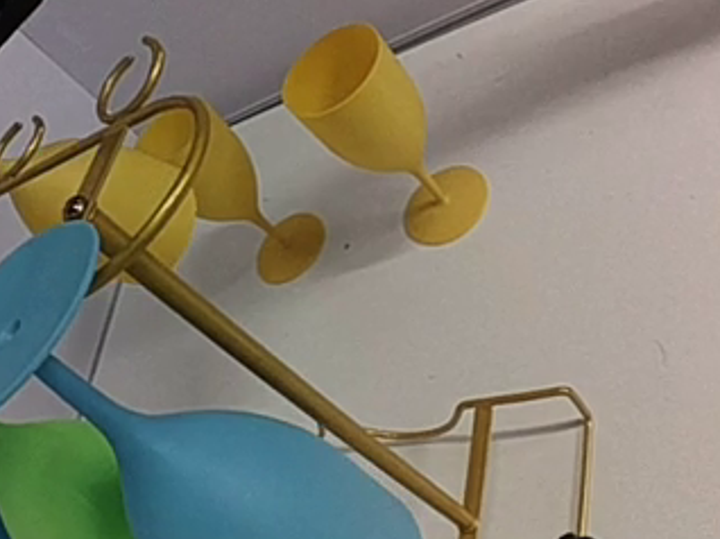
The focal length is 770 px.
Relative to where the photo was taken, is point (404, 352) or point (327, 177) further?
point (327, 177)

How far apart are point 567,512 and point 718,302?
15.4 centimetres

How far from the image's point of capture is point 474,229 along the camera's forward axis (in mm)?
587

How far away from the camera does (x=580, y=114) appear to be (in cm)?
58.3

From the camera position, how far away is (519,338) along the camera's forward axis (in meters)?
0.51

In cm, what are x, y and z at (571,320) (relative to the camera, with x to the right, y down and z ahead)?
(14.0, 3.5, 49.8)

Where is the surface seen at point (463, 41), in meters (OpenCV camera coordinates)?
(0.103, -0.214, 0.715)

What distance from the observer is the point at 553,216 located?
550 mm

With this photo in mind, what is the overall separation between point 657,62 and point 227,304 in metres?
0.43

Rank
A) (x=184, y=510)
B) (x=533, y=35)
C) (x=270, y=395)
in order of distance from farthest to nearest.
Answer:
(x=533, y=35) > (x=270, y=395) > (x=184, y=510)

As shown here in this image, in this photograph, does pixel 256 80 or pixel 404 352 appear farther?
pixel 256 80

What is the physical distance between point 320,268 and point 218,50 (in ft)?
1.07

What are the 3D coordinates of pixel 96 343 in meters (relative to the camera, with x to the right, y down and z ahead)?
(-0.284, 0.083, 0.802)

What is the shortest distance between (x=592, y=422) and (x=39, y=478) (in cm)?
32.0

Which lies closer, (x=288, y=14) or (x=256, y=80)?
(x=288, y=14)

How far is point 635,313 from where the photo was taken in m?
0.47

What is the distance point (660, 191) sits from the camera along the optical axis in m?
0.51

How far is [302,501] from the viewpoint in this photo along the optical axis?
0.23m

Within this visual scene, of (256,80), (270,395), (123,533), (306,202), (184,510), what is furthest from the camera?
(256,80)

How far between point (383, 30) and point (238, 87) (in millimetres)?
193

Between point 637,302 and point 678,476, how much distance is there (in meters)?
0.12

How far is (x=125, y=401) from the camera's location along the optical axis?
712mm

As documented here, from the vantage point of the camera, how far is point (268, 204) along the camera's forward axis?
749 millimetres
